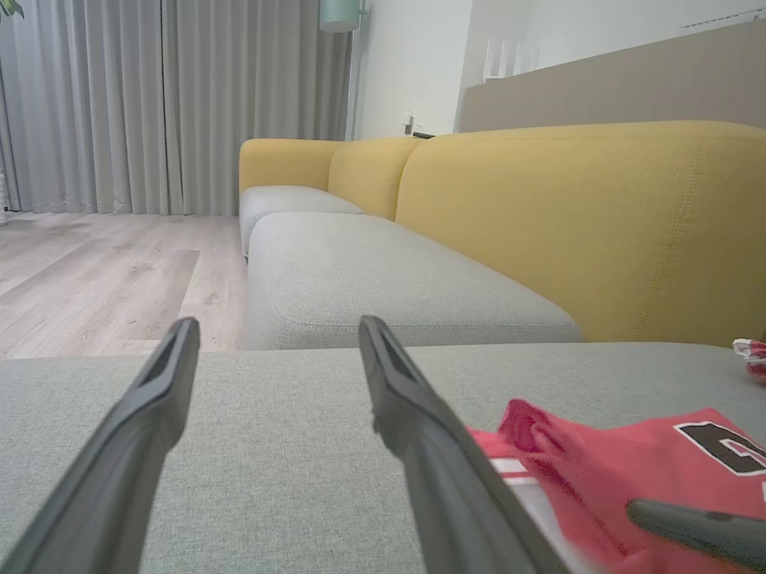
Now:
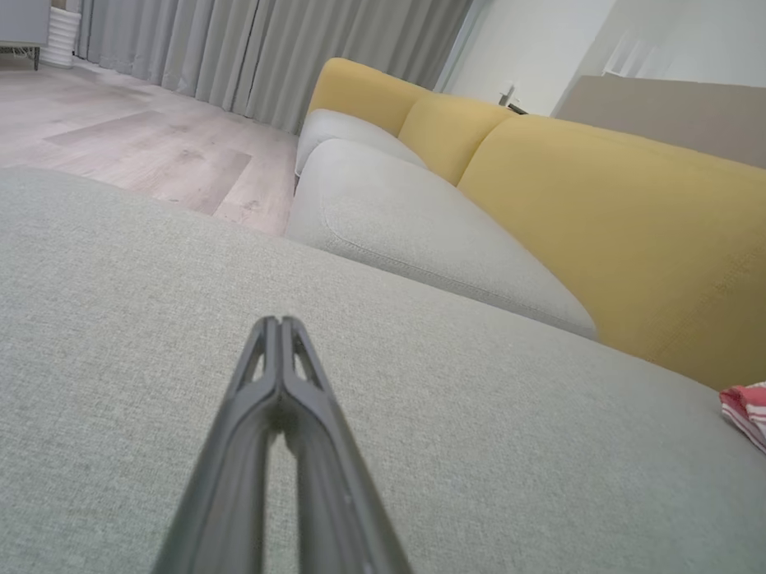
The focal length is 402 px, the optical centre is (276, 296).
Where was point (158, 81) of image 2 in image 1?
[93, 209]
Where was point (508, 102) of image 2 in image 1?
[413, 131]
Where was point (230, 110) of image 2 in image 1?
[169, 213]
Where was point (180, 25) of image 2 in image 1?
[100, 154]
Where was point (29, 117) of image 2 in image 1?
out of view
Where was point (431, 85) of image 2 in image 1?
[341, 136]
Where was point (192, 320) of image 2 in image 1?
hidden
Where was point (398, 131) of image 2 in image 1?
[327, 186]
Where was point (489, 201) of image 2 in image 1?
[429, 225]
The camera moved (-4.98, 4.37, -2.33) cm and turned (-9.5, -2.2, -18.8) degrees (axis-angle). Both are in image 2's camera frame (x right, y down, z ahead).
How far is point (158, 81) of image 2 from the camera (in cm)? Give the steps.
In image 1: (93, 209)
Lens distortion: small
With the camera's turn undone = (93, 209) rotated by (9.5, 2.2, 18.8) degrees = (151, 83)
Disparity in x = 151 − 158 = -7 px, too small to triangulate
Estimated depth ≈ 338.8 cm
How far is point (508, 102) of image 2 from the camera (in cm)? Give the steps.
In image 1: (413, 131)
Lens distortion: small
With the camera's turn undone = (413, 131) rotated by (9.5, 2.2, 18.8) degrees = (504, 107)
Disparity in y = 107 − 102 = 5 px, too small to triangulate
Estimated depth ≈ 201.0 cm
